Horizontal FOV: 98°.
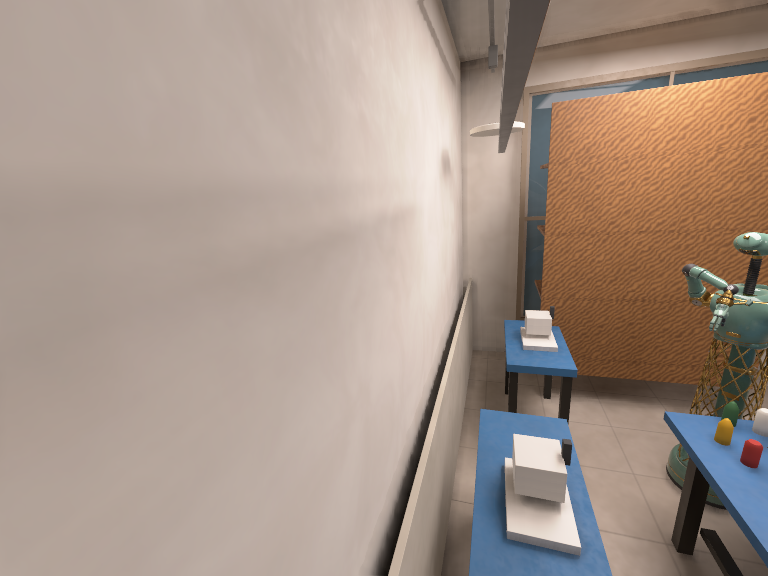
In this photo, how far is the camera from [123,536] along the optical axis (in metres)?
0.350

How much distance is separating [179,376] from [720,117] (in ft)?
10.937

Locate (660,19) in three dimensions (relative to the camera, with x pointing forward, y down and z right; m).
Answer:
(2.781, -2.224, 2.290)

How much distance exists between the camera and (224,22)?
469mm

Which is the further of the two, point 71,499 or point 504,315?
point 504,315

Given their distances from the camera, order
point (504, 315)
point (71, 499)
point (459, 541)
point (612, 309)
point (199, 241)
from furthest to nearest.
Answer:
point (504, 315) > point (612, 309) > point (459, 541) > point (199, 241) > point (71, 499)

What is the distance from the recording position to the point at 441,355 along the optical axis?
97.12 inches

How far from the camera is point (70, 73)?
301 millimetres

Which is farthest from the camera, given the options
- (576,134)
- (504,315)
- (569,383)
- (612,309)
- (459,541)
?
(504,315)

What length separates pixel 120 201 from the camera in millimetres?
343

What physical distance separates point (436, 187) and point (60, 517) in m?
2.133

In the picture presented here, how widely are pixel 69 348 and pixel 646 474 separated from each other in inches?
124.75

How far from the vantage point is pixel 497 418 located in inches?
73.64

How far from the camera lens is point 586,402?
3105mm

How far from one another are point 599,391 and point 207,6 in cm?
388.7

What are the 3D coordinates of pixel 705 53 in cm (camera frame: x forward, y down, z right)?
(283.6, -198.1, 271.6)

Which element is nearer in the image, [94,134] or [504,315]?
[94,134]

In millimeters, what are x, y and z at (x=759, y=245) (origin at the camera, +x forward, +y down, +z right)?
(1667, -211, 1864)

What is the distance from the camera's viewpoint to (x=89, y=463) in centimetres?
32.0

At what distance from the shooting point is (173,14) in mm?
396

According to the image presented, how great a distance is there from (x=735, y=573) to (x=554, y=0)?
3.438m

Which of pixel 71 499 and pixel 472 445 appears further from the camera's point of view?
pixel 472 445

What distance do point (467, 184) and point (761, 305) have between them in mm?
2545
